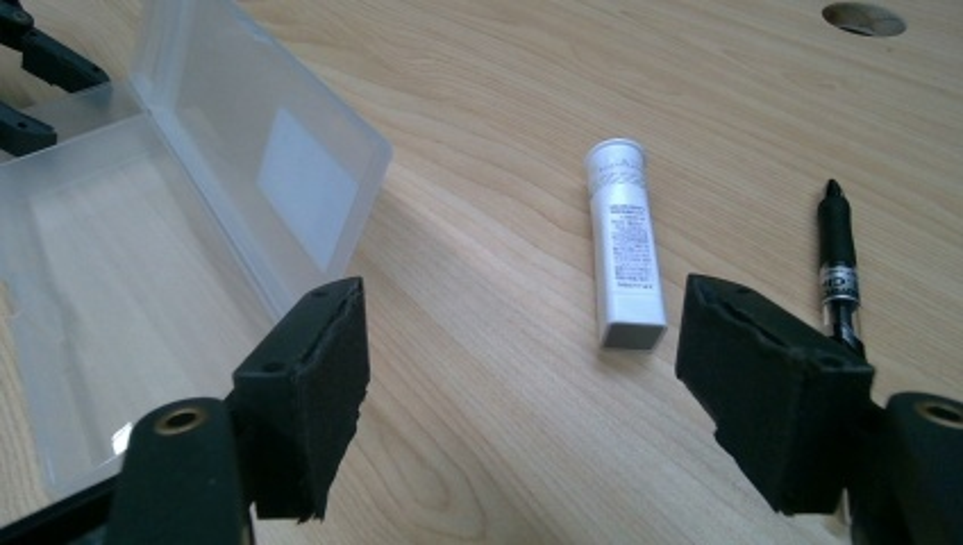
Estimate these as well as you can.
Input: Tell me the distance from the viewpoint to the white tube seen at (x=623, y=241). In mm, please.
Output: Close to 179 mm.
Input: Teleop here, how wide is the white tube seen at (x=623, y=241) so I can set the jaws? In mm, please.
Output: About 22 mm.
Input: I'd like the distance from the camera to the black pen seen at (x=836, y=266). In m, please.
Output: 0.186 m.
